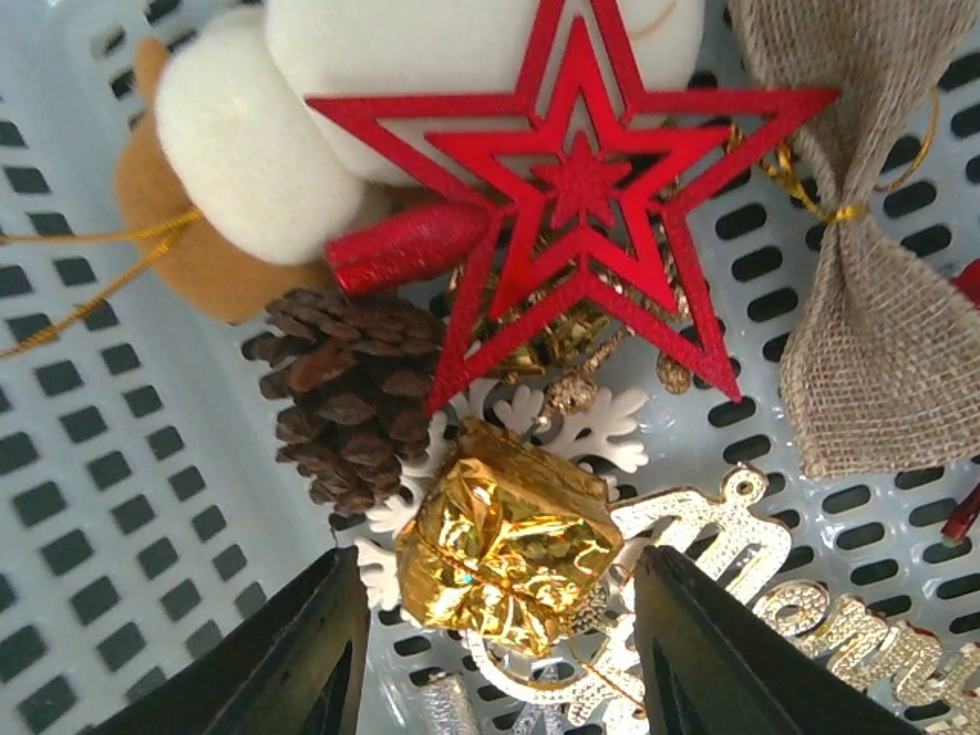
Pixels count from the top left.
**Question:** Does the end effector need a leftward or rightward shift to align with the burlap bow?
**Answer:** right

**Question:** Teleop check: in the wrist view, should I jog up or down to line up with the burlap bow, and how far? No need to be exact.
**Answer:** 2 centimetres up

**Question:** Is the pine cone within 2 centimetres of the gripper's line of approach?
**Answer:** no

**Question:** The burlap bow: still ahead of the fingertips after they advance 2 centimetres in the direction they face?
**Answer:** yes

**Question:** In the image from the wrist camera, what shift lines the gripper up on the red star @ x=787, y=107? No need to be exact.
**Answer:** 5 centimetres right; 7 centimetres up

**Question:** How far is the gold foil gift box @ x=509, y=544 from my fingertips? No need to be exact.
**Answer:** around 1 centimetre

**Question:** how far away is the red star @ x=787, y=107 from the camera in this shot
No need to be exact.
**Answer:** around 11 centimetres

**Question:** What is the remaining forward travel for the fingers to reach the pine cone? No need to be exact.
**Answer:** around 2 centimetres

